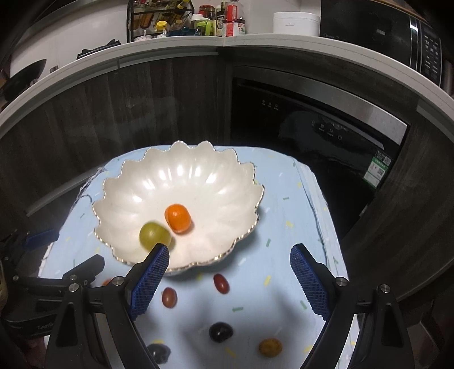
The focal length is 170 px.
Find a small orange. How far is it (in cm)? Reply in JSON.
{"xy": [177, 215], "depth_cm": 25.1}
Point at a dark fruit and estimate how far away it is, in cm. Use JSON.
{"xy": [221, 331], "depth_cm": 15.6}
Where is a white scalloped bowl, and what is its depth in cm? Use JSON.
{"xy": [221, 196], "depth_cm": 33.0}
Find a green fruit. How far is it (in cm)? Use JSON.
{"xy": [153, 233], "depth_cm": 22.0}
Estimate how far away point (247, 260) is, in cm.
24.7
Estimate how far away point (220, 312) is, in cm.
19.0
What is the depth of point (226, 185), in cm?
33.5
